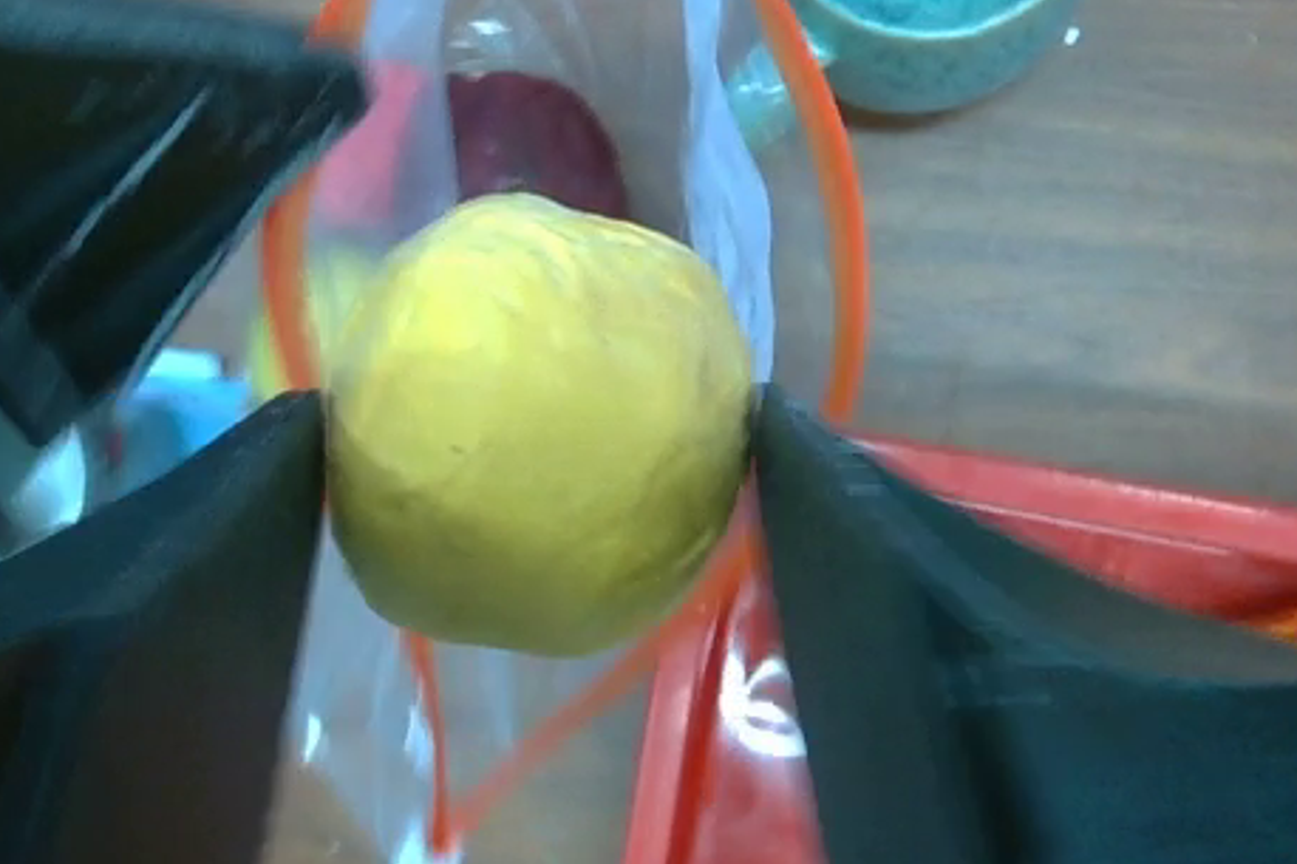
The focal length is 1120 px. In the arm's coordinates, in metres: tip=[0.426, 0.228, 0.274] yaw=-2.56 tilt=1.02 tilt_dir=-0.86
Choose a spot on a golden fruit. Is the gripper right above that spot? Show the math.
Golden fruit: at (539, 378)
Going straight down, the gripper lands at: (536, 415)
Error right in the image ≈ 0.007 m
Error up in the image ≈ 0.004 m
Image right, in the arm's axes = (cos(yaw), sin(yaw)) = (cos(-2.56), sin(-2.56)) = (-0.836, -0.549)
Image up, in the arm's axes = (-sin(yaw), cos(yaw)) = (0.549, -0.836)
Move = error right × image right + error up × image up = 0.007 × (-0.836, -0.549) + 0.004 × (0.549, -0.836) = (-0.004, -0.007) m
Goal = tip + move = (0.426, 0.228) + (-0.004, -0.007) = (0.422, 0.221) m
Distance to move = √((-0.004)² + (-0.007)²) = 0.008 m
Lined up (within 0.02 m)? 0.008 < 0.02, so yes
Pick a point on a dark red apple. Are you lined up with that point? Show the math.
Dark red apple: at (528, 134)
Going straight down, the gripper lands at: (536, 415)
Error right in the image ≈ -0.040 m
Error up in the image ≈ 0.083 m
Image right, in the arm's axes = (cos(yaw), sin(yaw)) = (cos(-2.56), sin(-2.56)) = (-0.836, -0.549)
Image up, in the arm's axes = (-sin(yaw), cos(yaw)) = (0.549, -0.836)
Move = error right × image right + error up × image up = -0.040 × (-0.836, -0.549) + 0.083 × (0.549, -0.836) = (0.079, -0.047) m
Goal = tip + move = (0.426, 0.228) + (0.079, -0.047) = (0.505, 0.181) m
Distance to move = √(0.079² + (-0.047)²) = 0.092 m
Lined up (within 0.02 m)? 0.092 ≥ 0.02, so no
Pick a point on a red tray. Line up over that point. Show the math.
Red tray: at (723, 845)
Going straight down, the gripper lands at: (536, 415)
Error right in the image ≈ 0.005 m
Error up in the image ≈ -0.148 m
Image right, in the arm's axes = (cos(yaw), sin(yaw)) = (cos(-2.56), sin(-2.56)) = (-0.836, -0.549)
Image up, in the arm's axes = (-sin(yaw), cos(yaw)) = (0.549, -0.836)
Move = error right × image right + error up × image up = 0.005 × (-0.836, -0.549) + (-0.148) × (0.549, -0.836) = (-0.085, 0.121) m
Goal = tip + move = (0.426, 0.228) + (-0.085, 0.121) = (0.341, 0.349) m
Distance to move = √((-0.085)² + 0.121²) = 0.148 m
Lined up before the move (within 0.02 m)? 0.148 ≥ 0.02, so no
